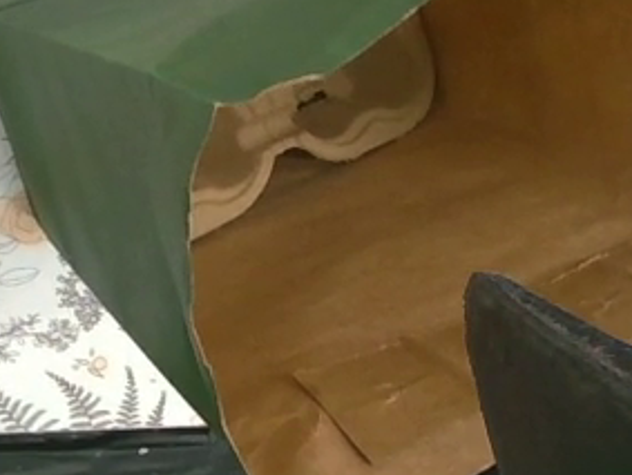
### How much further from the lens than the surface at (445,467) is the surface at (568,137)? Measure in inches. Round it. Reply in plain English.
Around 6 inches, I think.

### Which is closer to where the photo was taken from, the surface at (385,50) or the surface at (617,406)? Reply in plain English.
It's the surface at (617,406).

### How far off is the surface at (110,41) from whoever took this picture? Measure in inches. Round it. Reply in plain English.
Approximately 9 inches.

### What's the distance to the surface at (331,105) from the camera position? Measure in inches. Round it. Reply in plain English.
Close to 18 inches.

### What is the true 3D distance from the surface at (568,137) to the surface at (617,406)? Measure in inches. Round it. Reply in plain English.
Roughly 12 inches.

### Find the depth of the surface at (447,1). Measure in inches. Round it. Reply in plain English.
Approximately 17 inches.

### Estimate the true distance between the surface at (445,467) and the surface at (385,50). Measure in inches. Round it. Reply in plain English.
I'd say 11 inches.

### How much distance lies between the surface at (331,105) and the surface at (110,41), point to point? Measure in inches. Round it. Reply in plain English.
Around 9 inches, point to point.

